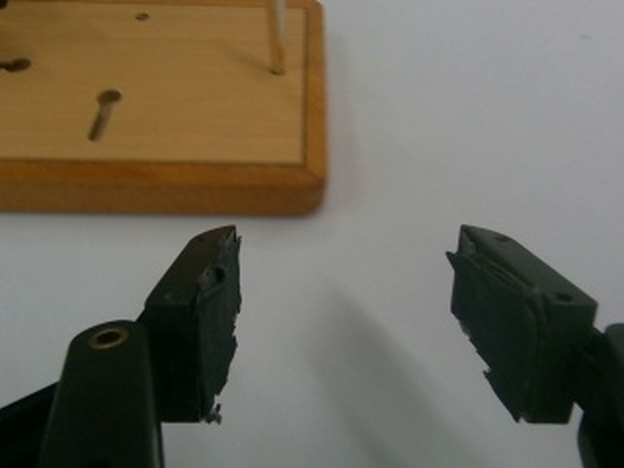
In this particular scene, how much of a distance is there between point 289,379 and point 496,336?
0.234ft

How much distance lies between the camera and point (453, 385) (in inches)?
5.19

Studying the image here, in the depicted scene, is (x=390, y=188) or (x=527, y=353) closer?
(x=527, y=353)

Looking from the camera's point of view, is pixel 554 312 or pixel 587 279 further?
pixel 587 279

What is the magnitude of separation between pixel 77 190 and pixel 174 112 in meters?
0.046

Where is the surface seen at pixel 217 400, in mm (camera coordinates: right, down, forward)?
(-29, 50, 128)

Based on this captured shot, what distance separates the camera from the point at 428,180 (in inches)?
6.98

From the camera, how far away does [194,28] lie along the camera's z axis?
196 mm

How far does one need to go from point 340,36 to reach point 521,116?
0.341 ft

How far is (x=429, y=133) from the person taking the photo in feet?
0.632

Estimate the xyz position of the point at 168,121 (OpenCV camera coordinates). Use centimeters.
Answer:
(-5.5, -4.3, 16.2)

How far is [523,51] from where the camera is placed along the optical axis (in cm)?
22.9

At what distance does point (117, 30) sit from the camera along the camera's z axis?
7.62 inches

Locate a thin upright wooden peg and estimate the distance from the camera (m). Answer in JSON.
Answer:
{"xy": [275, 36], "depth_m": 0.183}

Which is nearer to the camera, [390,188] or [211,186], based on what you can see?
[211,186]

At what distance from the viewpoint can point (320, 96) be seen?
0.568 ft

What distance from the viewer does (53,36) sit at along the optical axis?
0.190 metres

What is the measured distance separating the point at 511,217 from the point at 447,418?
8.3 cm
